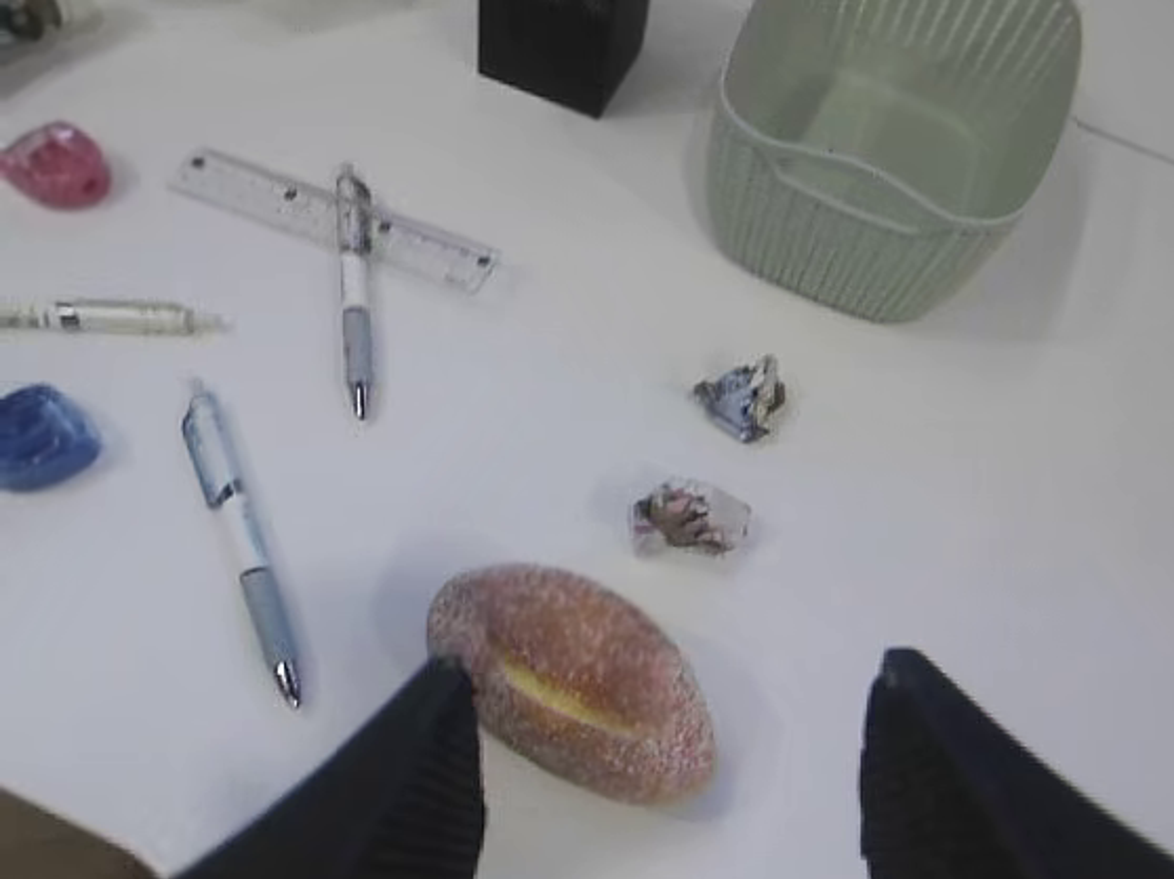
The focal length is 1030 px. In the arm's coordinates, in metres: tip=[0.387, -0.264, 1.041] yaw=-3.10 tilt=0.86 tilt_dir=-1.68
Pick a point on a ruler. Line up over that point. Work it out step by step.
Ruler: at (287, 205)
Where the gripper would land: (522, 847)
Gap right in the picture ≈ -0.120 m
Gap up in the picture ≈ 0.287 m
Picture right, in the arm's axes = (cos(yaw), sin(yaw)) = (cos(-3.10), sin(-3.10)) = (-0.999, -0.042)
Picture up, in the arm's axes = (-sin(yaw), cos(yaw)) = (0.042, -0.999)
Move = gap right × picture right + gap up × picture up = -0.120 × (-0.999, -0.042) + 0.287 × (0.042, -0.999) = (0.132, -0.282) m
Target = tip + move = (0.387, -0.264) + (0.132, -0.282) = (0.519, -0.546) m
Length of the move = √(0.132² + (-0.282)²) = 0.311 m
Already lined up (within 0.02 m)? 0.311 ≥ 0.02, so no
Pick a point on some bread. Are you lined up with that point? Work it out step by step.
Bread: at (585, 688)
Where the gripper would land: (522, 847)
Gap right in the picture ≈ 0.015 m
Gap up in the picture ≈ 0.043 m
Picture right, in the arm's axes = (cos(yaw), sin(yaw)) = (cos(-3.10), sin(-3.10)) = (-0.999, -0.042)
Picture up, in the arm's axes = (-sin(yaw), cos(yaw)) = (0.042, -0.999)
Move = gap right × picture right + gap up × picture up = 0.015 × (-0.999, -0.042) + 0.043 × (0.042, -0.999) = (-0.013, -0.044) m
Target = tip + move = (0.387, -0.264) + (-0.013, -0.044) = (0.374, -0.308) m
Length of the move = √((-0.013)² + (-0.044)²) = 0.046 m
Lined up (within 0.02 m)? 0.046 ≥ 0.02, so no
